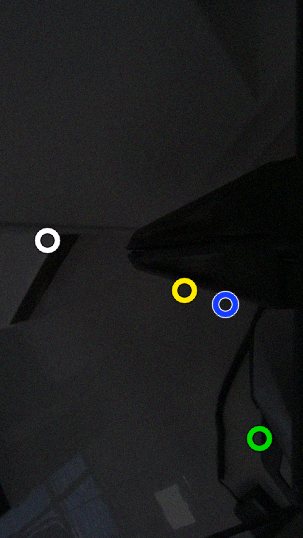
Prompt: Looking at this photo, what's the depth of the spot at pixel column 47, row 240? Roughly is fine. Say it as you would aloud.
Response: sixty-five centimetres

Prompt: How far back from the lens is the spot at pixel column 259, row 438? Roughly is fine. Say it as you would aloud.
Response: fifty-three centimetres

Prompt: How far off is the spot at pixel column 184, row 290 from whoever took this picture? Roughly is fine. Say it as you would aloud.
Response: fifty-seven centimetres

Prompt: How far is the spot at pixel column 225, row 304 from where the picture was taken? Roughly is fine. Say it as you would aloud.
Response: fifty-two centimetres

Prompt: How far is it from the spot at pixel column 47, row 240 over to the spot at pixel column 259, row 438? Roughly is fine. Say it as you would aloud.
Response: sixty-two centimetres

